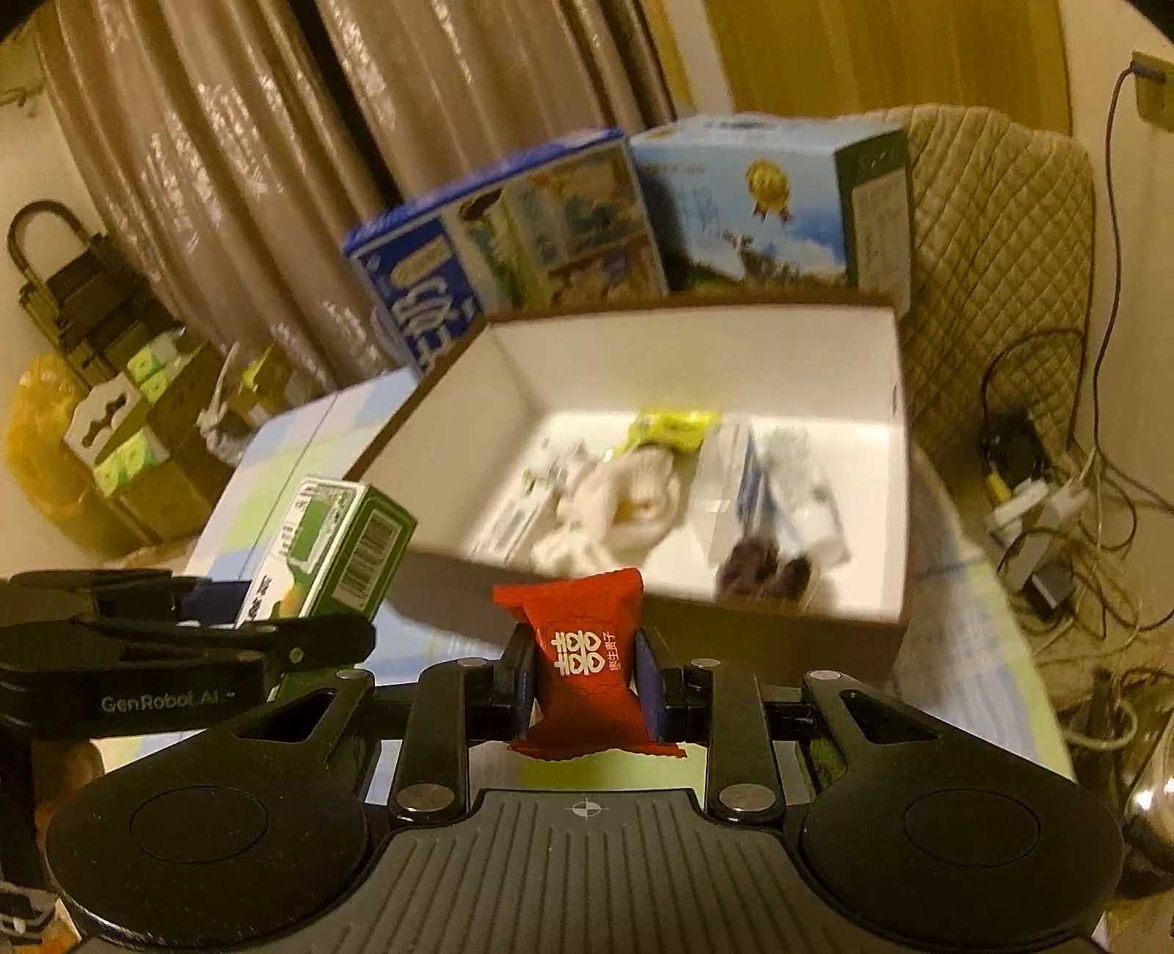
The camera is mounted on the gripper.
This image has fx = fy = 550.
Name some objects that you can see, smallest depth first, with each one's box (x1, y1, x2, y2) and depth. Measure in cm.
1. clear plastic package: [688, 418, 754, 566], 34.7 cm
2. clear plastic package: [761, 427, 849, 572], 34.8 cm
3. white open storage box: [349, 294, 909, 684], 36.8 cm
4. blue cardboard box: [630, 114, 913, 317], 40.2 cm
5. yellow packet: [608, 410, 720, 456], 40.5 cm
6. quilted beige chair: [872, 105, 1095, 483], 44.8 cm
7. blue cardboard box: [343, 129, 666, 376], 46.3 cm
8. brown curtain: [318, 0, 671, 197], 109.4 cm

